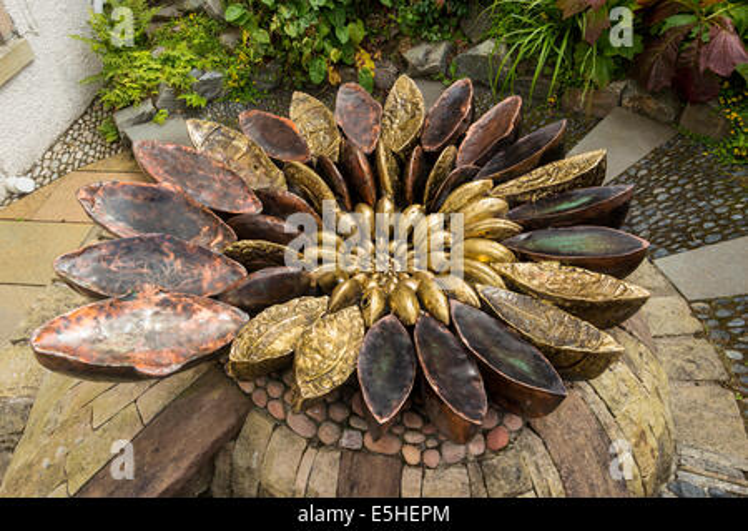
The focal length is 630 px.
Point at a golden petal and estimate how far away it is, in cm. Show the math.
Pixel: (328, 353)
Edge pixels: (295, 406), (356, 307)
Size in pixels = sqrt((356 - 295)^2 + (406 - 307)^2) = 116 px
Actual size: about 26.7 cm
Depth = focal length * actual size / size in pixels = 630 * 26.7 / 116 = 145.0 cm
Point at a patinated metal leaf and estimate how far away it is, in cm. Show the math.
Pixel: (137, 335)
Edge pixels: (34, 350), (246, 320)
Size in pixels = sqrt((246 - 34)^2 + (350 - 320)^2) = 214 px
Actual size: about 46.4 cm
Depth = focal length * actual size / size in pixels = 630 * 46.4 / 214 = 136.6 cm
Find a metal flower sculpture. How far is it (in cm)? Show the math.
Pixel: (361, 257)
Edge pixels: (57, 262), (645, 252)
Size in pixels = sqrt((645 - 57)^2 + (262 - 252)^2) = 588 px
Actual size: about 148.3 cm
Depth = focal length * actual size / size in pixels = 630 * 148.3 / 588 = 158.9 cm
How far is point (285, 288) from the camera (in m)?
1.535
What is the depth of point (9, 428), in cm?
197.7
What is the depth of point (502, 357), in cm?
140.9
